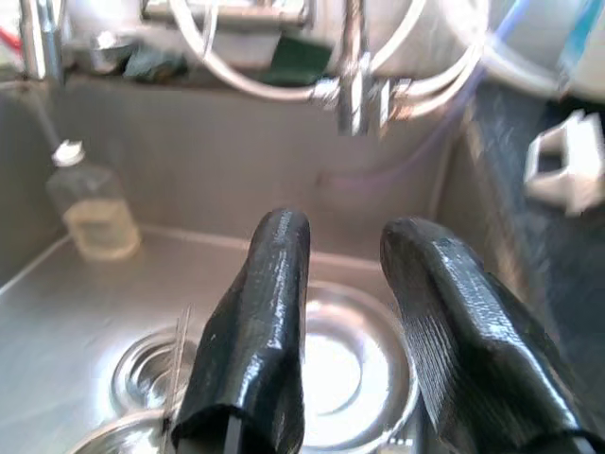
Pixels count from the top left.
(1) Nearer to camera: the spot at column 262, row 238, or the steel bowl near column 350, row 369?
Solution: The spot at column 262, row 238 is in front.
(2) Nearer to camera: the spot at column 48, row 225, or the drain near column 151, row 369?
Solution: The drain near column 151, row 369 is in front.
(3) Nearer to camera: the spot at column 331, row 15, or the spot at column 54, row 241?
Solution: The spot at column 331, row 15 is in front.
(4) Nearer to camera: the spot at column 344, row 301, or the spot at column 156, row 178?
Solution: The spot at column 344, row 301 is in front.
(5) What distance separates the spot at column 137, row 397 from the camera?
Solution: Its depth is about 36 centimeters.
